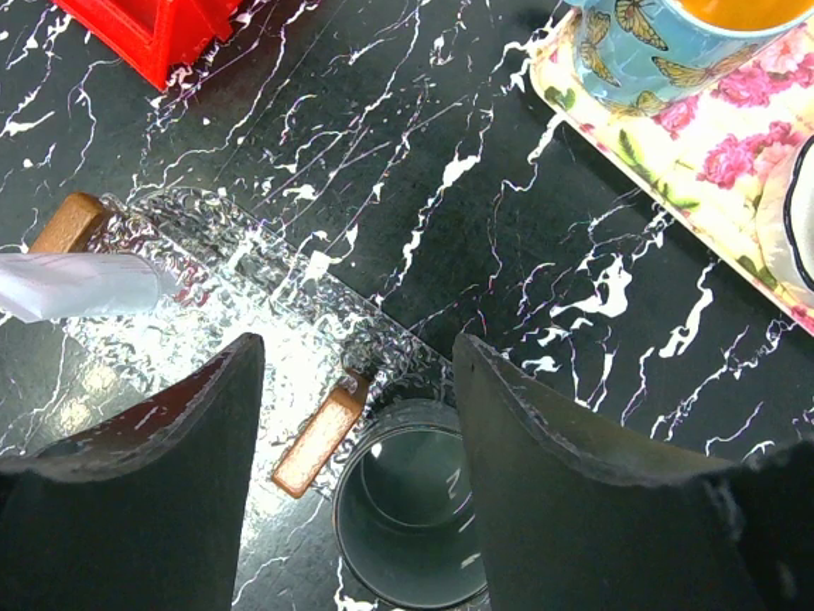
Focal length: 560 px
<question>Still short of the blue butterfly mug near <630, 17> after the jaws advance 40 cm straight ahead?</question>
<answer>no</answer>
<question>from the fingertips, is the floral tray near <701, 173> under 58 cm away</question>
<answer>yes</answer>
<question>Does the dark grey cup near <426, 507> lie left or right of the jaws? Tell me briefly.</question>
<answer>That's right.</answer>
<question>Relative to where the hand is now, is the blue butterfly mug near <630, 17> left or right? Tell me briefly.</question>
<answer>Right, judging by the image.</answer>
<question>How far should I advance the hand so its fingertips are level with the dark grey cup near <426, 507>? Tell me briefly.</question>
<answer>3.0 cm in the pointing direction.</answer>
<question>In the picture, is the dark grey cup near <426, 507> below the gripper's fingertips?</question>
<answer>Yes.</answer>
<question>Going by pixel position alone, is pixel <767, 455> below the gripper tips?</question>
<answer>Yes.</answer>
